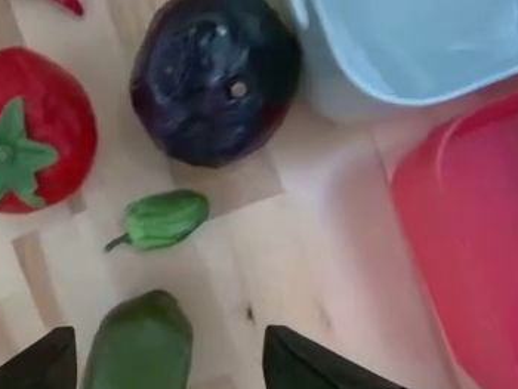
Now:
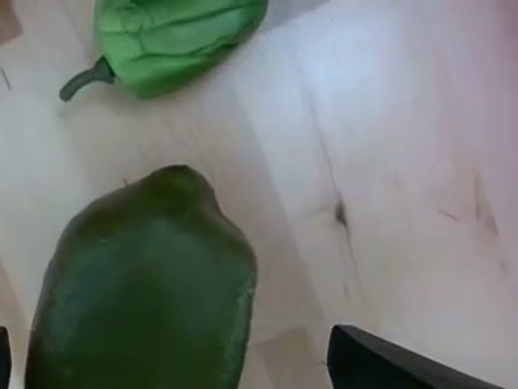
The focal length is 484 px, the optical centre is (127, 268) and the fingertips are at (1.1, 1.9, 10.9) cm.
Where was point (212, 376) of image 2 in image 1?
out of view
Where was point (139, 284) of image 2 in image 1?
[138, 352]
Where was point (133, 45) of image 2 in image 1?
[141, 231]
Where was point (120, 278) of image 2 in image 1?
[130, 348]
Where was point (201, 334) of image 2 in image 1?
[165, 377]
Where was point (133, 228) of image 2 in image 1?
[137, 322]
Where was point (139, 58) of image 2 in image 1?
[143, 238]
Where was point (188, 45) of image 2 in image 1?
[167, 232]
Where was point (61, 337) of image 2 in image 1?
[100, 375]
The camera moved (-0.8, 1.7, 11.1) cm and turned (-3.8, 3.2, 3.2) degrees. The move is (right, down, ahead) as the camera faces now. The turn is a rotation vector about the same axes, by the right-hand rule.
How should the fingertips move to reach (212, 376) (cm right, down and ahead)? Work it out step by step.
Match in image 1: out of view, so can't triangulate
Estimated depth ≈ 8.9 cm
Right of the camera = (x − centre x) × depth ÷ focal length = (212 − 127) × 8.9 ÷ 484 = 1.6 cm
Down from the camera = (y − centre y) × depth ÷ focal length = (376 − 268) × 8.9 ÷ 484 = 2.0 cm
Offset = (right, down, depth) − fingertips = (1.6, 2.0, 8.9) − (1.1, 1.9, 10.9) = (0.5, 0.1, -2.0) cm
Would closing now pinch that exact spot? yes
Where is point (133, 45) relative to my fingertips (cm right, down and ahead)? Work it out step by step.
Match in image 1: (141, 231)
Lens distortion: small
Without the rotation = (141, 231) rotated by (3.8, -3.2, -3.2) degrees = (111, 199)
Shift in y = 199 − 45 = 154 px
Pixels from centre = 199 − 268 = -69 px
Depth = (focal length × move down − pixels from centre × move ahead) ÷ shift = (484 × 1.7 − (-69) × 11.1) ÷ 154 = (822.8 − (-765.9)) ÷ 154 = 1588.7 ÷ 154 = 10.3 cm
Right of the camera = (x − centre x) × depth ÷ focal length = (133 − 127) × 10.3 ÷ 484 = 0.1 cm
Down from the camera = (y − centre y) × depth ÷ focal length = (45 − 268) × 10.3 ÷ 484 = -4.7 cm
Offset = (right, down, depth) − fingertips = (0.1, -4.7, 10.3) − (1.1, 1.9, 10.9) = (-1.0, -6.6, -0.6) cm
Would closing now pinch that exact spot? no
